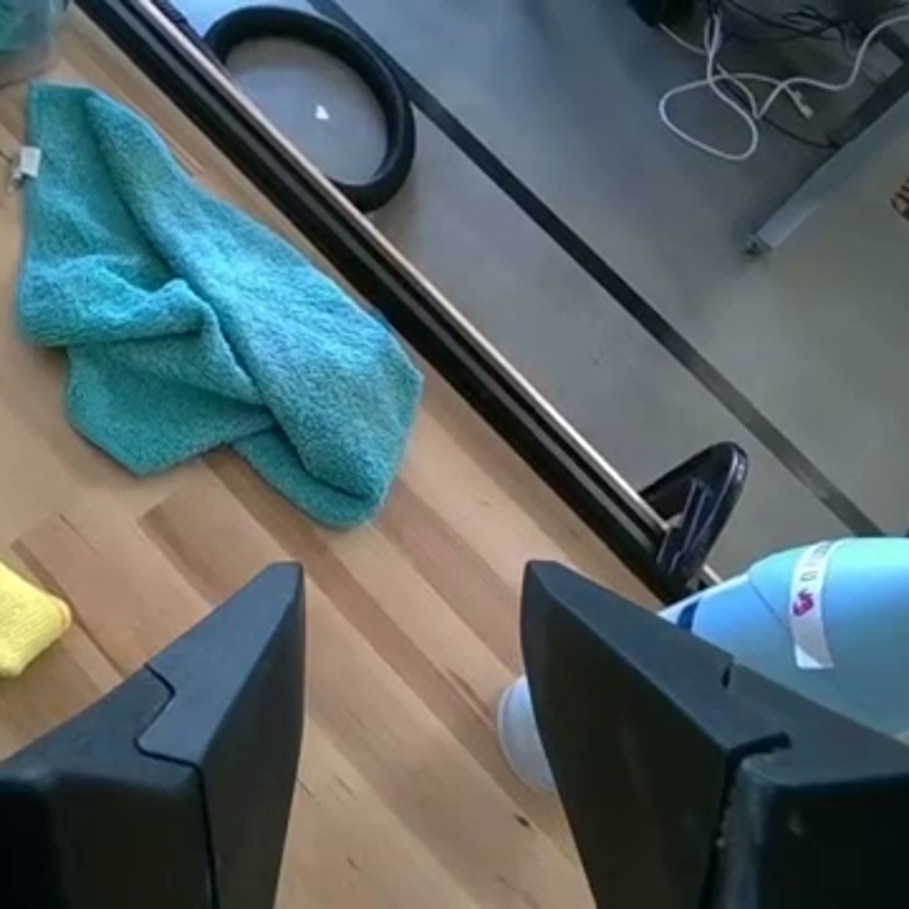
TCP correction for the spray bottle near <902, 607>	right by 132 millimeters, down by 55 millimeters
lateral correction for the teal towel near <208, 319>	left
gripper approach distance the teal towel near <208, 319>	268 millimeters
